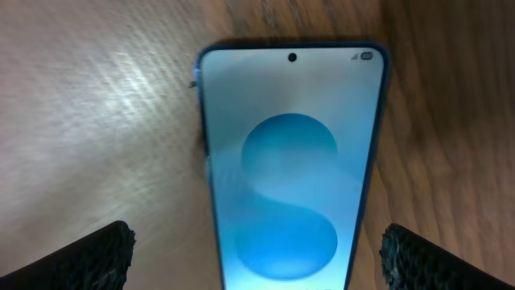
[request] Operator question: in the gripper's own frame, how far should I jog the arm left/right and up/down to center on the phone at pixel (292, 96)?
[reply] 15mm right, 43mm up
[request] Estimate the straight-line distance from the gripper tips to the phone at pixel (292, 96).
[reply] ~58mm
